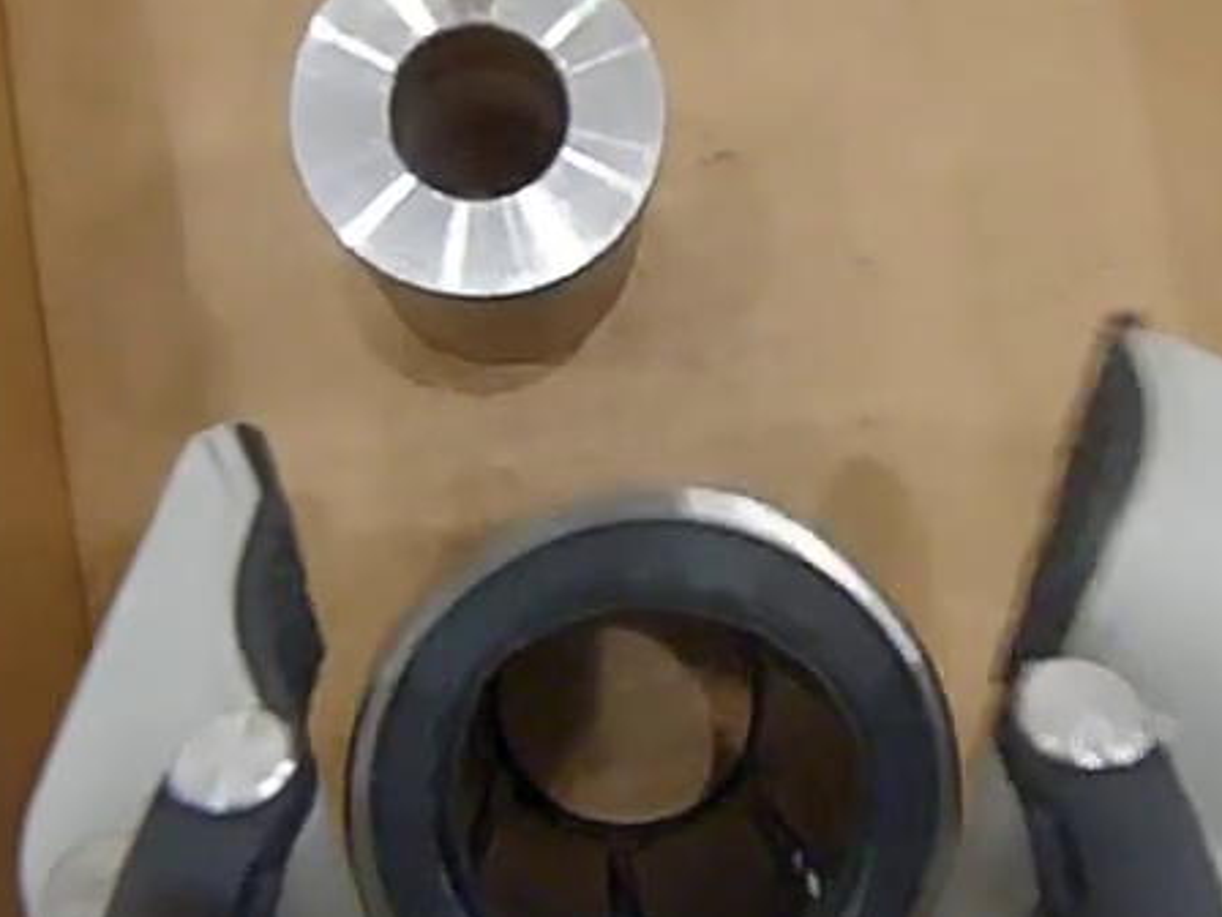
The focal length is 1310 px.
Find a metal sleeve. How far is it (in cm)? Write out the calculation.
Pixel: (481, 135)
Endpoints: (292, 79), (649, 198)
Span in the image = √((649 − 292)² + (198 − 79)²) = 376 px
Real span ≈ 3.7 cm
Depth = focal length × real span / span in the image = 1310 × 3.7 / 376 = 12.9 cm
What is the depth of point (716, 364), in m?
0.178
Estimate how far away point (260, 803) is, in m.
0.085
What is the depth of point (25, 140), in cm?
17.3
